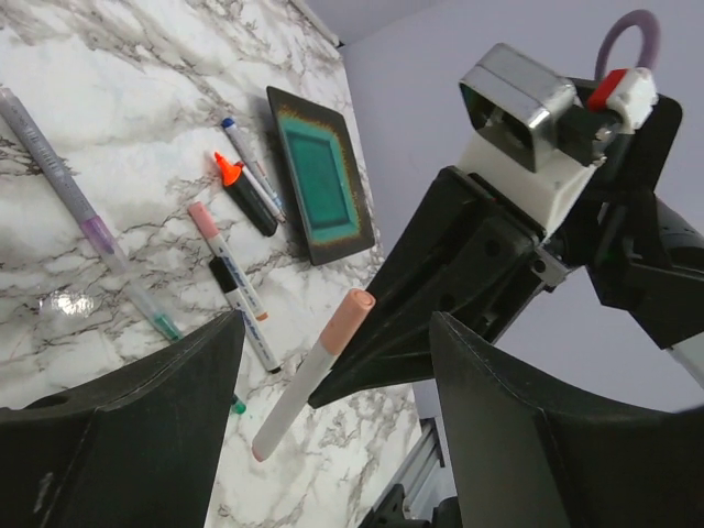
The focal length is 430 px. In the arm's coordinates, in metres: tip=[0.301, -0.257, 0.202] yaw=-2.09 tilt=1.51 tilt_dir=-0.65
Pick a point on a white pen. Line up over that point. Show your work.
White pen: at (218, 268)
Spot straight below the gripper: (23, 392)
Offset right in the picture ≈ 0.107 m
Offset up in the picture ≈ 0.131 m
Picture right, in the arm's axes = (cos(yaw), sin(yaw)) = (cos(-2.09), sin(-2.09)) = (-0.496, -0.868)
Picture up, in the arm's axes = (-sin(yaw), cos(yaw)) = (0.868, -0.496)
Move = offset right × picture right + offset up × picture up = 0.107 × (-0.496, -0.868) + 0.131 × (0.868, -0.496) = (0.061, -0.158) m
Target = tip + move = (0.301, -0.257) + (0.061, -0.158) = (0.362, -0.415) m
Distance to move = √(0.061² + (-0.158)²) = 0.169 m
Lined up before moving (within 0.02 m)? 0.169 ≥ 0.02, so no
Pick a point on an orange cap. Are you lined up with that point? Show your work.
Orange cap: at (231, 171)
Spot straight below the gripper: (23, 392)
Offset right in the picture ≈ 0.088 m
Offset up in the picture ≈ 0.224 m
Picture right, in the arm's axes = (cos(yaw), sin(yaw)) = (cos(-2.09), sin(-2.09)) = (-0.496, -0.868)
Picture up, in the arm's axes = (-sin(yaw), cos(yaw)) = (0.868, -0.496)
Move = offset right × picture right + offset up × picture up = 0.088 × (-0.496, -0.868) + 0.224 × (0.868, -0.496) = (0.151, -0.187) m
Target = tip + move = (0.301, -0.257) + (0.151, -0.187) = (0.452, -0.444) m
Distance to move = √(0.151² + (-0.187)²) = 0.240 m
Lined up (within 0.02 m)? 0.240 ≥ 0.02, so no
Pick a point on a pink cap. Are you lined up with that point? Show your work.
Pink cap: at (199, 213)
Spot straight below the gripper: (23, 392)
Offset right in the picture ≈ 0.071 m
Offset up in the picture ≈ 0.165 m
Picture right, in the arm's axes = (cos(yaw), sin(yaw)) = (cos(-2.09), sin(-2.09)) = (-0.496, -0.868)
Picture up, in the arm's axes = (-sin(yaw), cos(yaw)) = (0.868, -0.496)
Move = offset right × picture right + offset up × picture up = 0.071 × (-0.496, -0.868) + 0.165 × (0.868, -0.496) = (0.108, -0.143) m
Target = tip + move = (0.301, -0.257) + (0.108, -0.143) = (0.409, -0.400) m
Distance to move = √(0.108² + (-0.143)²) = 0.179 m
Lined up (within 0.02 m)? 0.179 ≥ 0.02, so no
